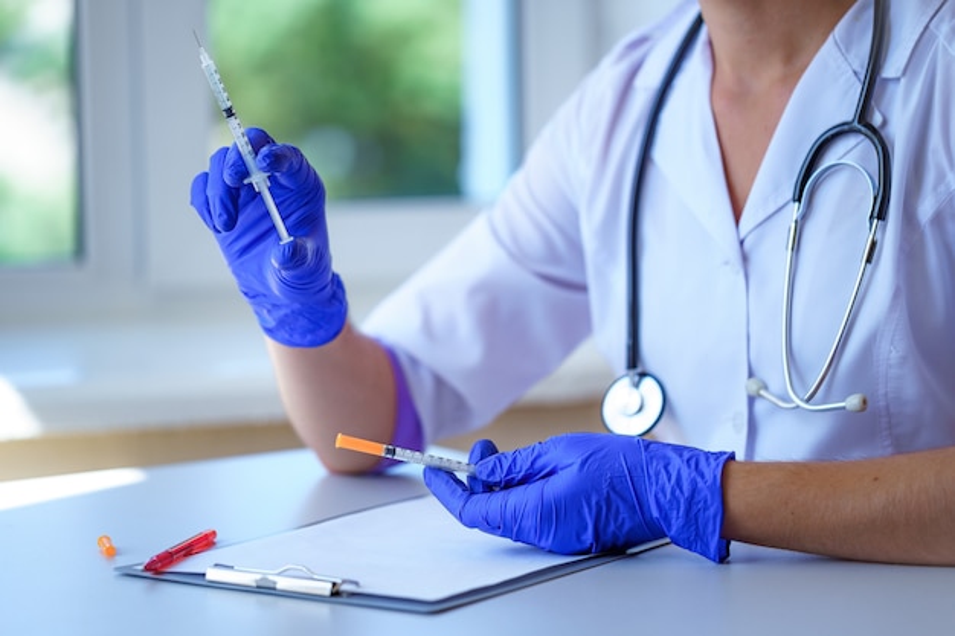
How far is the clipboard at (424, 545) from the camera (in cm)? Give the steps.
Edges: (115, 569), (598, 565)
Physical size parallel to the image plane ≈ 30.0 cm
Apparent size = √((598 - 115)² + (569 - 565)²) = 483 px
Focal length ≈ 2100 px
Depth = focal length × physical size / apparent size = 2100 × 30.0 / 483 = 130.4 cm
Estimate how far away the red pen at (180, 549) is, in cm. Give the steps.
Edges: (142, 570), (217, 534)
Physical size parallel to the image plane ≈ 5.3 cm
Apparent size = √((217 - 142)² + (570 - 534)²) = 83 px
Depth = focal length × physical size / apparent size = 2100 × 5.3 / 83 = 134.1 cm
